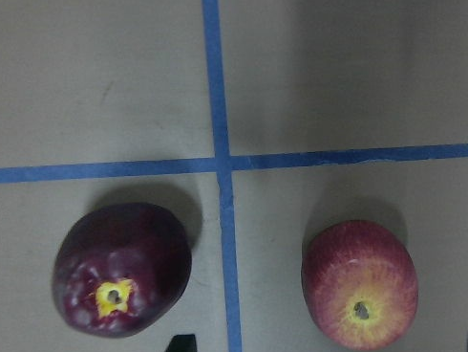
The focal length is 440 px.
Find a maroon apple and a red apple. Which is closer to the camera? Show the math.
Maroon apple: pixel (121, 273), depth ≈ 23.3 cm
Red apple: pixel (359, 279), depth ≈ 26.3 cm
Comparison: 23.3 < 26.3
Answer: maroon apple
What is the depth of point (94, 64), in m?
0.275
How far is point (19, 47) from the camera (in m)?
0.268
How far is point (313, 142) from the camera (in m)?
0.303
